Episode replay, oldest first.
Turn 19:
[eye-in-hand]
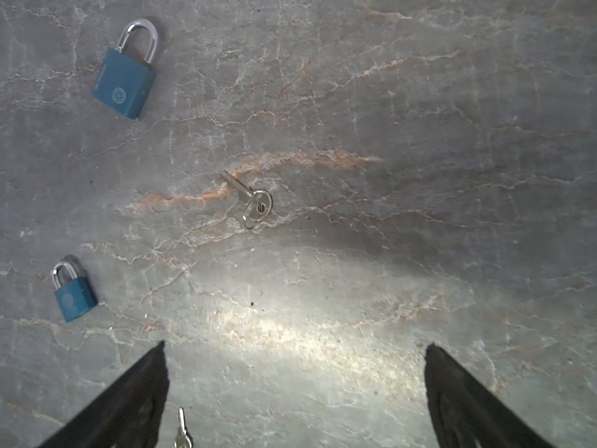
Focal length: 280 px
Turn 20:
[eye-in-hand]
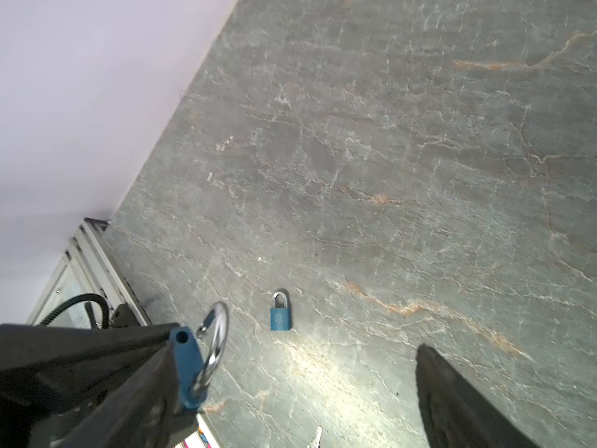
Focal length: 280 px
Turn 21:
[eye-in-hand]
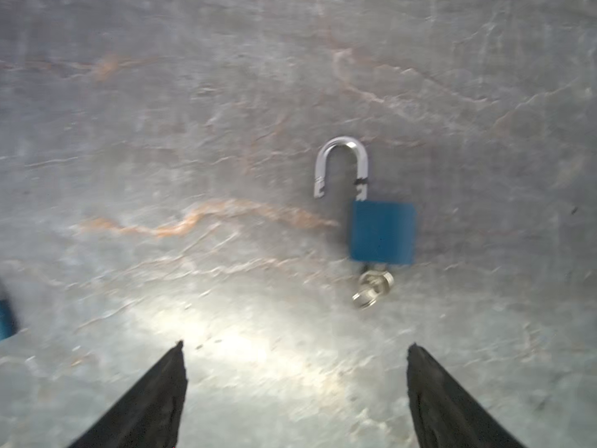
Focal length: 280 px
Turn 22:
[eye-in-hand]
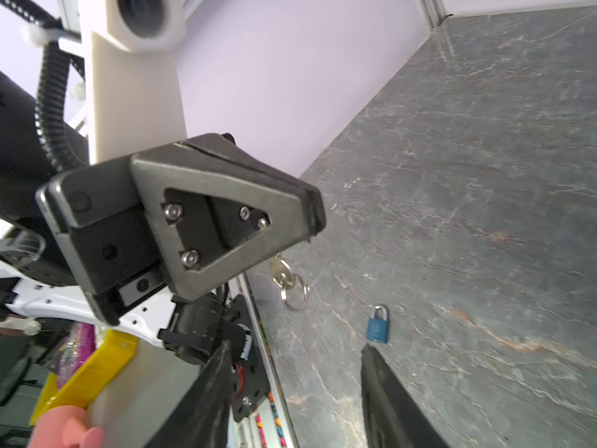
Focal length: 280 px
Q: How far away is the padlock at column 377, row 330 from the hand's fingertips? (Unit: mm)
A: 296 mm
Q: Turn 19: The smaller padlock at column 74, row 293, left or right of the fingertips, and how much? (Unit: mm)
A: left: 165 mm
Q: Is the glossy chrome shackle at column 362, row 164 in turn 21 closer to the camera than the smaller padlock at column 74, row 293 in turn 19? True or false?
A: true
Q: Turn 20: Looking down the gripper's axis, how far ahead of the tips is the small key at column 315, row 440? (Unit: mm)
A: 100 mm
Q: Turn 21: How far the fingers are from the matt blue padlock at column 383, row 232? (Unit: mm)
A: 94 mm
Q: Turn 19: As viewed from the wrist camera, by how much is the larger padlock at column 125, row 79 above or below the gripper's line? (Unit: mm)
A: up: 72 mm
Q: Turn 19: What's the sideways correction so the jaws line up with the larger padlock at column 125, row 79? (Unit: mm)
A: left: 116 mm
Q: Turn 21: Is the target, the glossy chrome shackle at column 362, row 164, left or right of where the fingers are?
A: right
